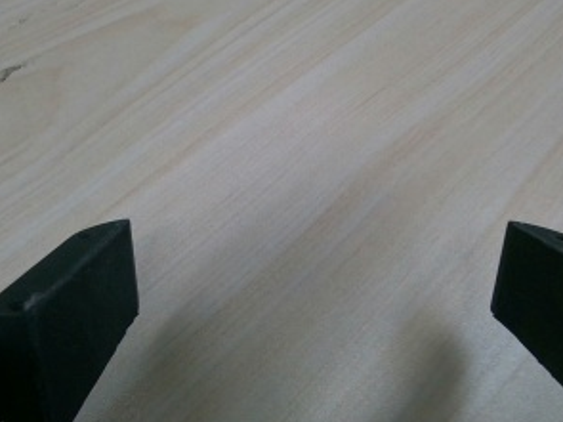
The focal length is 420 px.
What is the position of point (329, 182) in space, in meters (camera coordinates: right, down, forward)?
(0.015, -0.009, 0.134)

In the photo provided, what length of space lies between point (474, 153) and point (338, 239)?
0.191 feet

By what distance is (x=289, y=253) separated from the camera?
0.401 ft

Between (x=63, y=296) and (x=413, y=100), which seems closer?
(x=63, y=296)

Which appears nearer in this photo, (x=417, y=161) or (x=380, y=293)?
(x=380, y=293)

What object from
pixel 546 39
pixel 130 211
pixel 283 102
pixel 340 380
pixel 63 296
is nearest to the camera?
pixel 63 296

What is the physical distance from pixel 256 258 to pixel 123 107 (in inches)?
2.92

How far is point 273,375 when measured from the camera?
106 millimetres

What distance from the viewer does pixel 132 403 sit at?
10.2cm

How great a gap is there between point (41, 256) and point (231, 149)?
0.215 feet

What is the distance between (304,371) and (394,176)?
0.07m

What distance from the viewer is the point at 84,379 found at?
0.232ft

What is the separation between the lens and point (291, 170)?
13.5 centimetres

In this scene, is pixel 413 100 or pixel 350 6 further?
pixel 350 6

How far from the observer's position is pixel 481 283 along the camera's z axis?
0.391 feet

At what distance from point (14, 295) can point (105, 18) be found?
5.63 inches

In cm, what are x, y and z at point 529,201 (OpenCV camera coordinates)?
(7.9, -0.3, 13.2)

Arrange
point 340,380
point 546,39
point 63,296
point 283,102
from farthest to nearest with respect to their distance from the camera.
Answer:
1. point 546,39
2. point 283,102
3. point 340,380
4. point 63,296

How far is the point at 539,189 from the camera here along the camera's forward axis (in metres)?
0.14

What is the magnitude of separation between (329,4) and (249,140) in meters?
0.08

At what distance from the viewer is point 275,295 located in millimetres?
116

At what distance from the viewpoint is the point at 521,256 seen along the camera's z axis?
0.09 metres

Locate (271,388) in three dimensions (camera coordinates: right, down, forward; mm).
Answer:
(-2, 45, 105)
